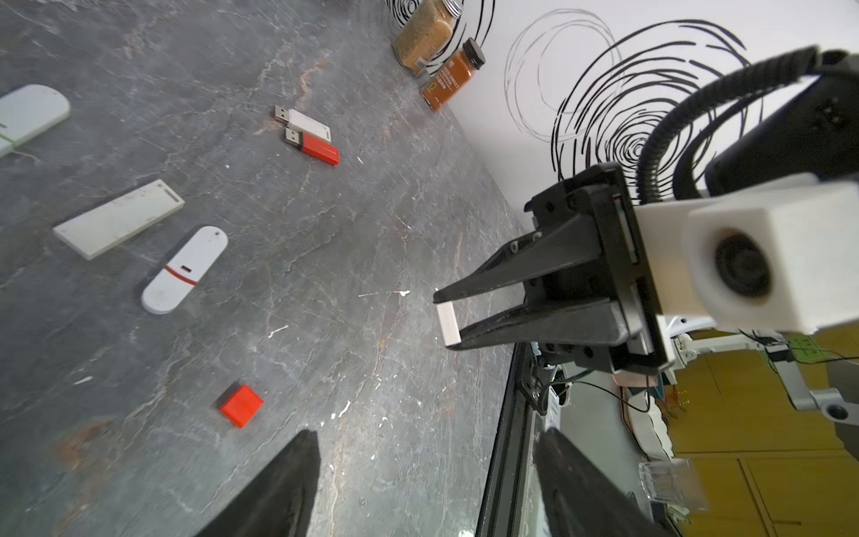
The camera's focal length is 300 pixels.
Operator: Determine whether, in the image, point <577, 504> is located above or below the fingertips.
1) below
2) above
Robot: 1
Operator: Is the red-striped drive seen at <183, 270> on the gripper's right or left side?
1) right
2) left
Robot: 2
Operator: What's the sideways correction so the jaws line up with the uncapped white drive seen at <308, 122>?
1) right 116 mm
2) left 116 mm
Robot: 2
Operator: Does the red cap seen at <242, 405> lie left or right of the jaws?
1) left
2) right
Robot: 1
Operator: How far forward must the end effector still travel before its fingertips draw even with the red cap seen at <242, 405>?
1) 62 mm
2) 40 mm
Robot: 1
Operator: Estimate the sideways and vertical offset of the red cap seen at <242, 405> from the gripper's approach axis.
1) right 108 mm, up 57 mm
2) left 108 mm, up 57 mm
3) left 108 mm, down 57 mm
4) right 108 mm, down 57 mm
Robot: 3
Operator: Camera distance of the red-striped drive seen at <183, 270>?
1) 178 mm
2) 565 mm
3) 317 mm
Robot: 1
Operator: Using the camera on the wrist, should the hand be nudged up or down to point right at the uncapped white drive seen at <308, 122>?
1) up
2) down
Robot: 1
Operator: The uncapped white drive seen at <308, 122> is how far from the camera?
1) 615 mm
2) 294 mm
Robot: 2
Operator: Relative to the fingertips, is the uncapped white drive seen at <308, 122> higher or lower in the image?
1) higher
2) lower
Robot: 1
